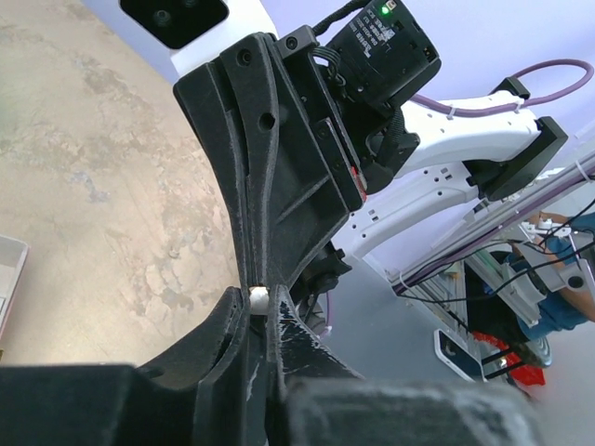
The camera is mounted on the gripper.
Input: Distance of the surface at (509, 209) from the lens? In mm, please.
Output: 761 mm
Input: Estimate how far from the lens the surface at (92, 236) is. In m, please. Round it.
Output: 0.49 m
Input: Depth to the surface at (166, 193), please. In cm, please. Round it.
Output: 62 cm
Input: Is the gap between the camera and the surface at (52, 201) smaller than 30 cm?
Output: No
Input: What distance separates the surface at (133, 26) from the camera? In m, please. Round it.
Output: 0.77 m
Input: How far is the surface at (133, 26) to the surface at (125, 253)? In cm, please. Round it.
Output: 51 cm
